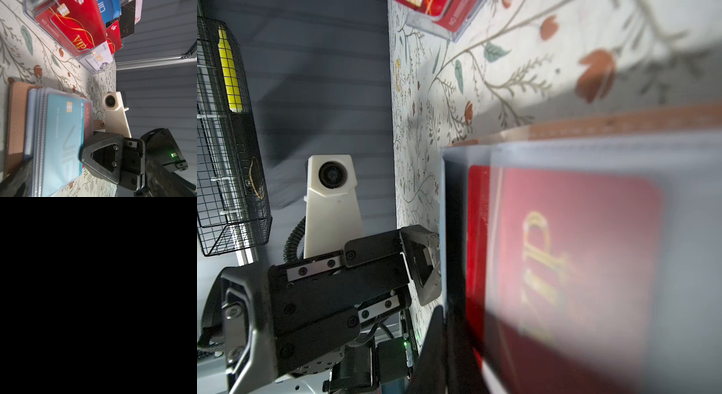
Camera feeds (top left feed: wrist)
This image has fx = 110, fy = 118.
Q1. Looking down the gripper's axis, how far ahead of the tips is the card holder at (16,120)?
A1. 9 mm more.

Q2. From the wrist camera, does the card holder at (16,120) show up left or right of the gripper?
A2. Left, I think.

